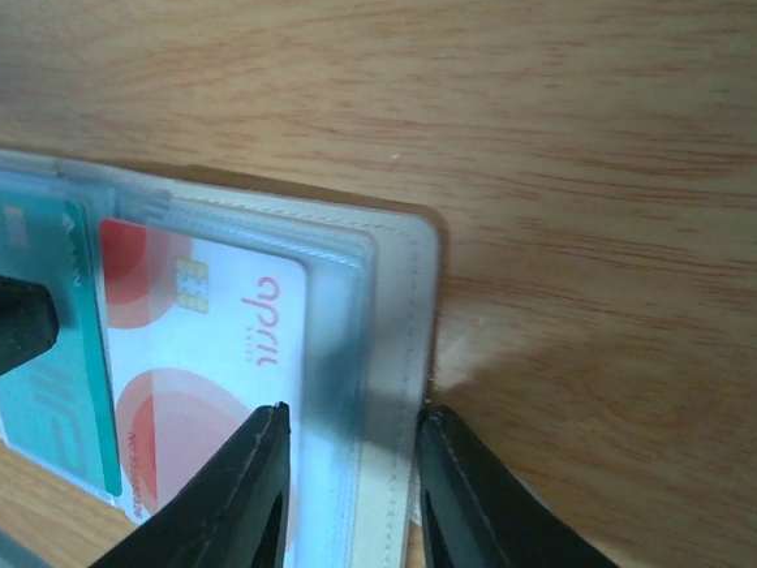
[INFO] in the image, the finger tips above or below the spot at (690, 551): above
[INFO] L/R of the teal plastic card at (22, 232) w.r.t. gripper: left
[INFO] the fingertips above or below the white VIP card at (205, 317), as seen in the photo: below
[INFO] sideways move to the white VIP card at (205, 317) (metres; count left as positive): 0.032
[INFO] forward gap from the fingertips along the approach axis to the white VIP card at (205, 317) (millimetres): 22
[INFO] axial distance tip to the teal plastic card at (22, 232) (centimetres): 5.1
